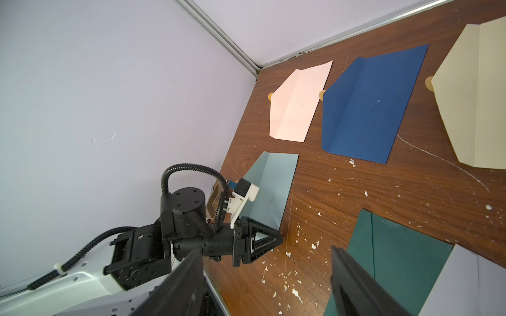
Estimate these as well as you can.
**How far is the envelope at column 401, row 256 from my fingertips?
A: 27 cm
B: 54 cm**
A

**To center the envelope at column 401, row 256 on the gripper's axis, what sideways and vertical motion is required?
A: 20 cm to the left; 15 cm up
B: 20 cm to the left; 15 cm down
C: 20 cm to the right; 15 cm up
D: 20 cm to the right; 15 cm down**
D

